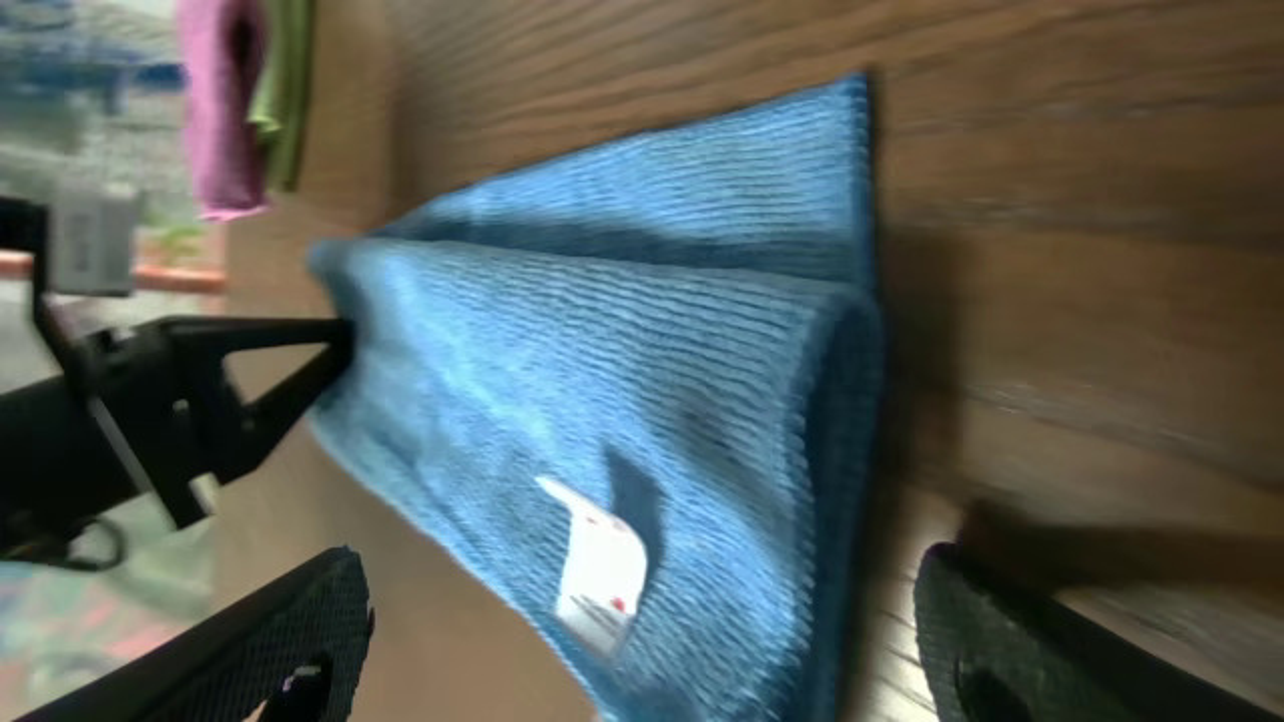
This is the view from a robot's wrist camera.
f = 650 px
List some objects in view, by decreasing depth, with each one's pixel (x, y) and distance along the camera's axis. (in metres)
- green towel: [279, 101], 0.434 m
- pink towel: [221, 41], 0.414 m

